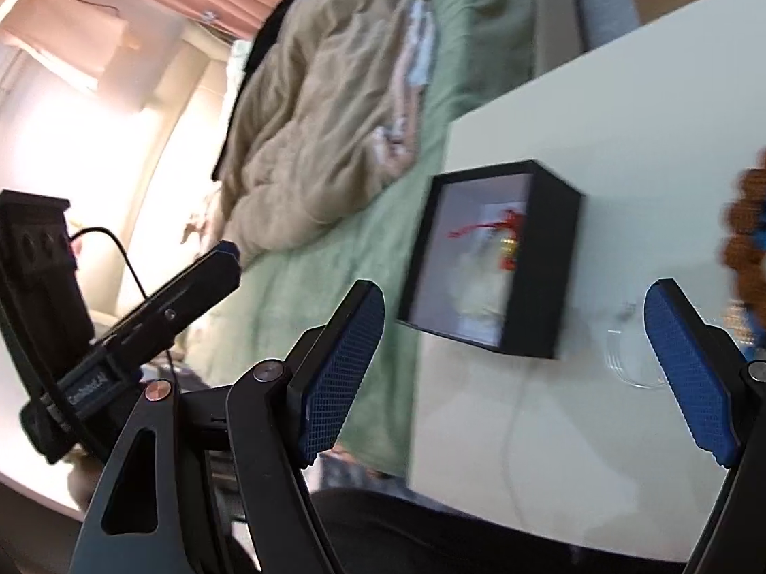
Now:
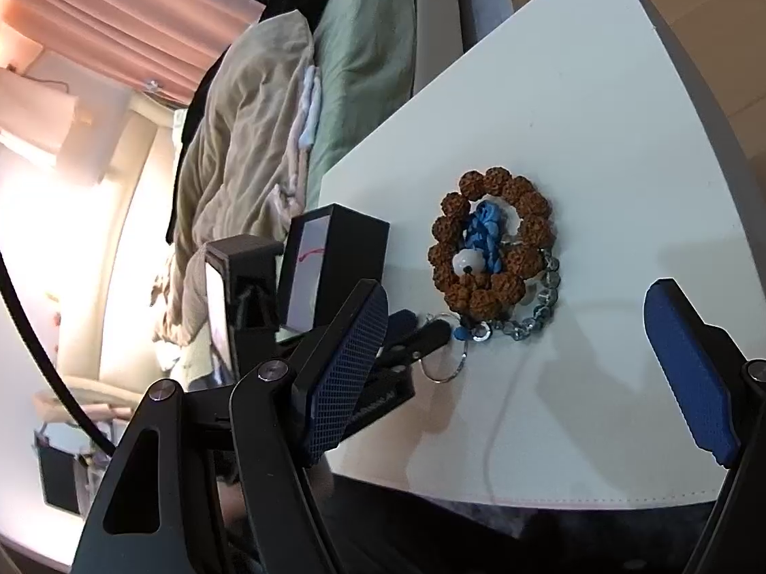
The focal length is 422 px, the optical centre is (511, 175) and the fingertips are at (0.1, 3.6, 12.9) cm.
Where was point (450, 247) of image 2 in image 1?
[750, 242]
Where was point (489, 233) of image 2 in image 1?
out of view
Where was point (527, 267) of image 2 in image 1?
out of view
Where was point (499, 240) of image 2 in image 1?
out of view
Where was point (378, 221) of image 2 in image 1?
[573, 191]
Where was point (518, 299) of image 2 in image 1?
out of view
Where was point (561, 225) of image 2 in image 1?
out of view
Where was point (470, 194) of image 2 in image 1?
out of view
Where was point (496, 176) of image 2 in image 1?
out of view
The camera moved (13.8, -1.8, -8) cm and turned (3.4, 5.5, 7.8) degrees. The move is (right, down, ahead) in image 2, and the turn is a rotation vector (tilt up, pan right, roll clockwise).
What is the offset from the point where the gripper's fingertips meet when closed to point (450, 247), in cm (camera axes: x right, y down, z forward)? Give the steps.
Match in image 1: (750, 242)
Lens distortion: too large to triangulate
Estimated depth ≈ 26.2 cm
Right of the camera = (x - centre x) · depth / focal length = (450 - 511) · 26.2 / 422 = -3.8 cm
Down from the camera = (y - centre y) · depth / focal length = (247 - 175) · 26.2 / 422 = 4.5 cm
From the fingertips = (right, down, depth) - fingertips = (-3.8, 4.5, 26.2) - (0.1, 3.6, 12.9) = (-3.9, 0.9, 13.3) cm
Would the fingertips close on that exact spot? no
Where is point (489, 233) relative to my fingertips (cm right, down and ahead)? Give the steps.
Match in image 1: out of view, so can't triangulate
Estimated depth ≈ 25.3 cm
Right of the camera = (x - centre x) · depth / focal length = (489 - 511) · 25.3 / 422 = -1.3 cm
Down from the camera = (y - centre y) · depth / focal length = (233 - 175) · 25.3 / 422 = 3.5 cm
From the fingertips = (right, down, depth) - fingertips = (-1.3, 3.5, 25.3) - (0.1, 3.6, 12.9) = (-1.4, -0.1, 12.4) cm
Would the fingertips close on that exact spot? no
